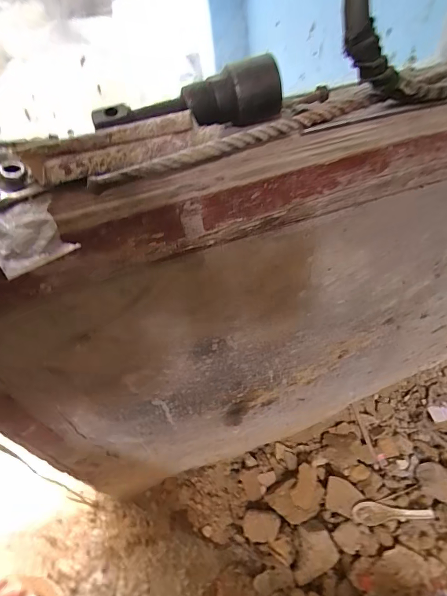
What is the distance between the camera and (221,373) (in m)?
0.38

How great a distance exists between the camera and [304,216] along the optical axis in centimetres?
24.4

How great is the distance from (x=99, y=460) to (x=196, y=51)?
0.44 metres

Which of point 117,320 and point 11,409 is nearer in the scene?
point 117,320

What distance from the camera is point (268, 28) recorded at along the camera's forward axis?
0.23 metres

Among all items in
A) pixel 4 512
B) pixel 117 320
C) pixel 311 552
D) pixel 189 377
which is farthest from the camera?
pixel 4 512

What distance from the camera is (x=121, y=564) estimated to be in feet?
1.67

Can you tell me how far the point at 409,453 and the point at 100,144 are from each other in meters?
0.66

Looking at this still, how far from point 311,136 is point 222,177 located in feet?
0.22

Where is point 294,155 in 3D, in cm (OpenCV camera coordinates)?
(4.4, -8.9, 21.6)

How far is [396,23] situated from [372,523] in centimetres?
61.2

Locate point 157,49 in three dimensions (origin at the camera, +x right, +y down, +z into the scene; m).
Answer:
(-0.050, -0.190, 0.265)

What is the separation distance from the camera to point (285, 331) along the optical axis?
0.35 m

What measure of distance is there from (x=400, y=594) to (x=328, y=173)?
1.843ft

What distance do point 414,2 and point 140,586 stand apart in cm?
70.8

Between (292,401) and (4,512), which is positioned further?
(4,512)

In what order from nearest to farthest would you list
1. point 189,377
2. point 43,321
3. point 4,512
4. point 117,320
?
1. point 43,321
2. point 117,320
3. point 189,377
4. point 4,512

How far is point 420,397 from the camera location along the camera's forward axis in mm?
644

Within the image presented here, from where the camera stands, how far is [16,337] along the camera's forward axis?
0.24 metres

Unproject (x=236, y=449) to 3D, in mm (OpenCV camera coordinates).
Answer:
(21, 249, 570)

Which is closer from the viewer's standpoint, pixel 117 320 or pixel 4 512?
pixel 117 320

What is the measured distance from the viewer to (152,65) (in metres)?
0.30

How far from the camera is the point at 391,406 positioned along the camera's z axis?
0.65m
